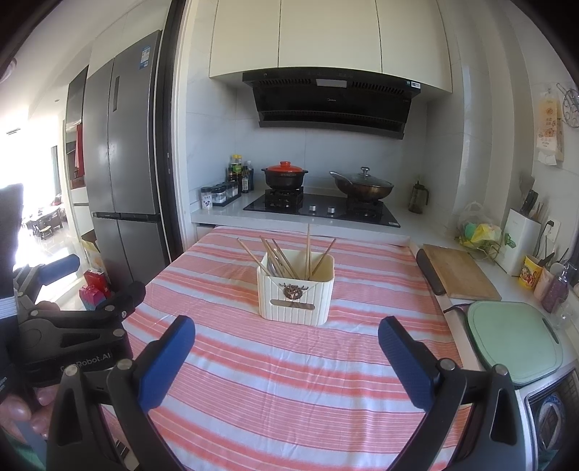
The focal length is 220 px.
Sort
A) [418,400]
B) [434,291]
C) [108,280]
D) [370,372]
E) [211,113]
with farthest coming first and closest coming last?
1. [108,280]
2. [211,113]
3. [434,291]
4. [370,372]
5. [418,400]

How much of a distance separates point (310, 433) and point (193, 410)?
0.651 feet

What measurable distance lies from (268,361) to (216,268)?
37.8cm

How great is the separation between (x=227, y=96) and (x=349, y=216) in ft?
3.397

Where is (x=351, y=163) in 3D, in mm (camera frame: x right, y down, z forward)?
(414, -549, 1289)

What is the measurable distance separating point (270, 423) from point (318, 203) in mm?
1072

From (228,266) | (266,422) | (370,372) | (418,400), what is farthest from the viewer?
(228,266)

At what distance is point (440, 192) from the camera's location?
93.3 cm

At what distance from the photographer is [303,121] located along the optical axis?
116.0cm

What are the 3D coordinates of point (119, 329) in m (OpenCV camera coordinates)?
(-0.096, 0.046, 0.096)

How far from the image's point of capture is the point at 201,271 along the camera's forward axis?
665 millimetres

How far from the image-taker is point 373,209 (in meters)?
1.048

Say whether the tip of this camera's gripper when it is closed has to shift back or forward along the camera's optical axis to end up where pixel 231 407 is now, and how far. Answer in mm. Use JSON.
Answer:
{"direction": "forward", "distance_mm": 171}

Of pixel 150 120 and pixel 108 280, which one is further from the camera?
pixel 108 280

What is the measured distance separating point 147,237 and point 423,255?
52.86 inches

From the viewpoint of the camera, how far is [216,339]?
43.8 centimetres

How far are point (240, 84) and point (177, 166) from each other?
2.349ft

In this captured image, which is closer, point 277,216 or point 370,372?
point 370,372

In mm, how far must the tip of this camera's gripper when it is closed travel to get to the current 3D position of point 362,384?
333

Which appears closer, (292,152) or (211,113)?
(211,113)

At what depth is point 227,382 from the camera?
13.60 inches

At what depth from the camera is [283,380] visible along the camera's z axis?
14.16 inches

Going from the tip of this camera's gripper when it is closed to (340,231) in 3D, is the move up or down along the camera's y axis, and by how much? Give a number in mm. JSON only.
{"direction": "up", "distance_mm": 116}

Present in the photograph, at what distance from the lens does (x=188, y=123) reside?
848 mm

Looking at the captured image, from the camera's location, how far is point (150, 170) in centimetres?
90.0

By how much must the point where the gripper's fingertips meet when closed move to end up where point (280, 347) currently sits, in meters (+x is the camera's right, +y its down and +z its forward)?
(-0.011, 0.165, 0.301)

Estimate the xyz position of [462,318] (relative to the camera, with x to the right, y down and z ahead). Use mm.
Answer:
(422, 162, 388)
